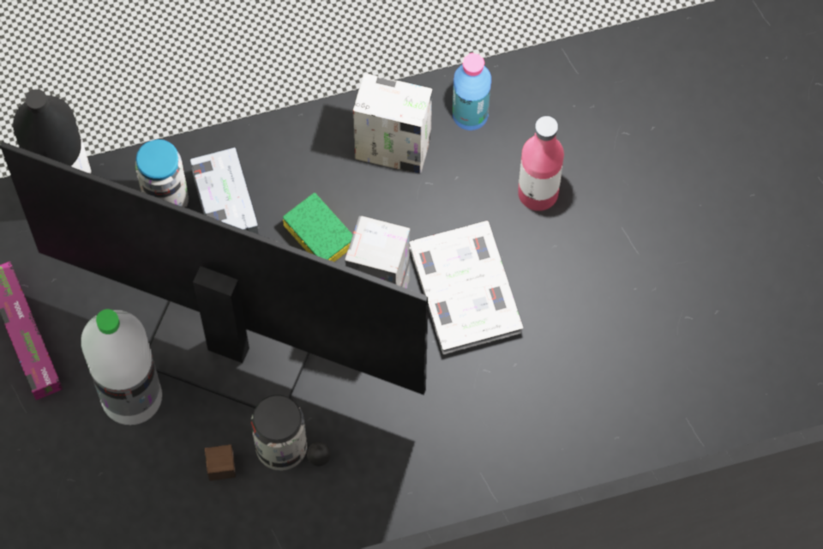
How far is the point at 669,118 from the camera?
3678mm

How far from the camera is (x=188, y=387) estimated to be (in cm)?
351.7

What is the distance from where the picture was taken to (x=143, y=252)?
3329 millimetres

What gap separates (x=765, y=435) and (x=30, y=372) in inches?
41.58

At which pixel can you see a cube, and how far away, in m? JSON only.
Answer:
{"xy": [219, 462], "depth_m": 3.436}

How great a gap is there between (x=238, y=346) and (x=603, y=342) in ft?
1.744

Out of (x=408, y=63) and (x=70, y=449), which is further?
(x=408, y=63)

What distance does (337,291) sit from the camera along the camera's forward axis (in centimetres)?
317.5

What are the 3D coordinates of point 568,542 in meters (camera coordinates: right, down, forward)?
(0.206, 0.352, 3.197)

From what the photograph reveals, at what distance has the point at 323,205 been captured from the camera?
358.8 centimetres

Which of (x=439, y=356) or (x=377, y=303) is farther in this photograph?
(x=439, y=356)

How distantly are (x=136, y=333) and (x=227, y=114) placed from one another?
144.3 centimetres

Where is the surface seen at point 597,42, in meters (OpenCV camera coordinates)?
(0.284, -0.355, 3.725)

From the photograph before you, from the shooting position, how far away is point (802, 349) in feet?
11.621

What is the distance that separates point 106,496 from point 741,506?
0.894 metres

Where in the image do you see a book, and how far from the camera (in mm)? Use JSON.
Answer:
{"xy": [465, 287], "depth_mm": 3552}

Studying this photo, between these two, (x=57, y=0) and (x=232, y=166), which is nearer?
(x=232, y=166)

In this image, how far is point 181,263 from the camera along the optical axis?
3.311 meters

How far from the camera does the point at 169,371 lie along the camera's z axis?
3515 mm
